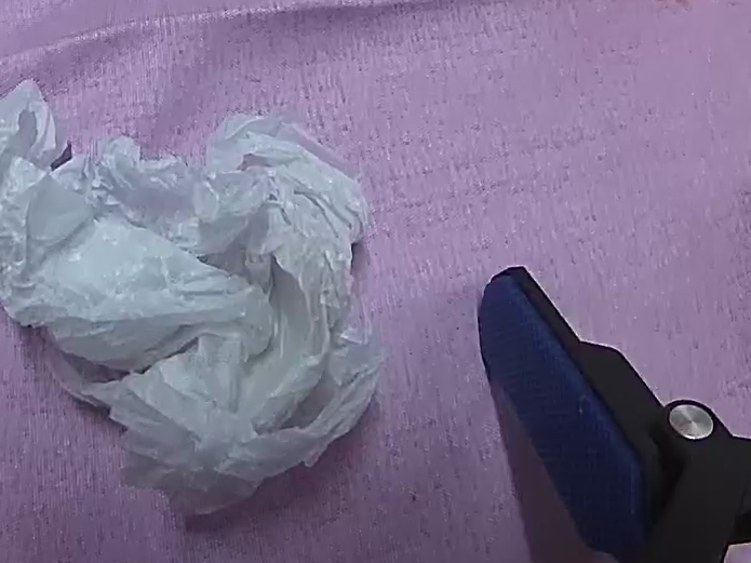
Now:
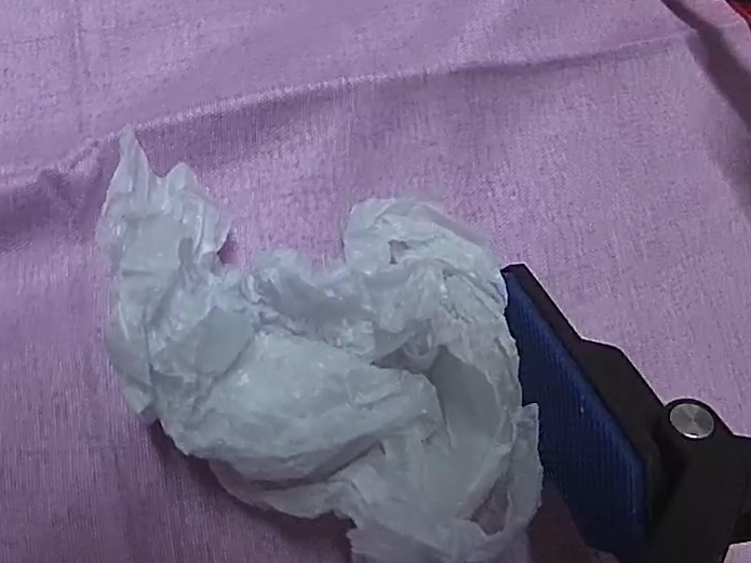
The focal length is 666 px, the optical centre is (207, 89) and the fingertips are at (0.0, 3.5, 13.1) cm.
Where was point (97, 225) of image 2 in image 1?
out of view
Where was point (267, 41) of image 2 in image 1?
out of view
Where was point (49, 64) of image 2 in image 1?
out of view
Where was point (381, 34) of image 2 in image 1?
out of view
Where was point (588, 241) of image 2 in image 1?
[424, 181]
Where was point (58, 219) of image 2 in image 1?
out of view
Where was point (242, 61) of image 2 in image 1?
[86, 6]
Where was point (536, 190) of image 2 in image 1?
[371, 127]
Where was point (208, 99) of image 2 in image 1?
[49, 40]
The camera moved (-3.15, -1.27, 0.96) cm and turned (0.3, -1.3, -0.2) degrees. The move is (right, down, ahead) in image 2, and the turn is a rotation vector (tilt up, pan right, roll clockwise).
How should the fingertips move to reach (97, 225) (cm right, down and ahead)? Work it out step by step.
Same point in image 1: out of view, so can't triangulate
Depth ~ 12.1 cm
Right of the camera = (x - centre x) * depth / focal length = (97 - 207) * 12.1 / 666 = -2.0 cm
Down from the camera = (y - centre y) * depth / focal length = (225 - 89) * 12.1 / 666 = 2.5 cm
Offset = (right, down, depth) - fingertips = (-2.0, 2.5, 12.1) - (0.0, 3.5, 13.1) = (-2.0, -1.0, -1.0) cm
Would closing now pinch that exact spot? maybe
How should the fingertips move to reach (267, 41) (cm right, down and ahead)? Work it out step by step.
Same point in image 1: out of view, so can't triangulate
Depth ~ 14.7 cm
Right of the camera = (x - centre x) * depth / focal length = (267 - 207) * 14.7 / 666 = 1.3 cm
Down from the camera = (y - centre y) * depth / focal length = (41 - 89) * 14.7 / 666 = -1.1 cm
Offset = (right, down, depth) - fingertips = (1.3, -1.1, 14.7) - (0.0, 3.5, 13.1) = (1.3, -4.6, 1.6) cm
Would closing now pinch that exact spot? no
